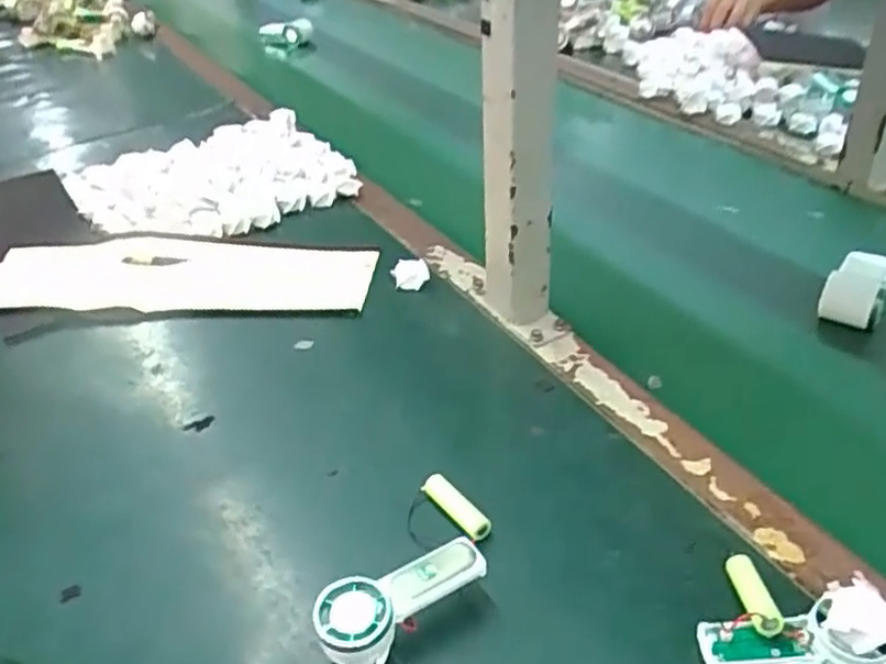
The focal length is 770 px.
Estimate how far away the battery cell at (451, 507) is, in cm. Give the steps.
Endpoints: (427, 478), (487, 536)
Actual span: about 5.2 cm
Span in the image = sqrt((487 - 427)^2 + (536 - 478)^2) = 83 px
Distance = focal length * actual span / span in the image = 770 * 5.2 / 83 = 48.2 cm
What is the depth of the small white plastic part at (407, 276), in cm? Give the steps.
Endpoints: (390, 273), (430, 273)
Actual span: about 3.6 cm
Span in the image = 430 - 390 = 40 px
Distance = focal length * actual span / span in the image = 770 * 3.6 / 40 = 69.3 cm
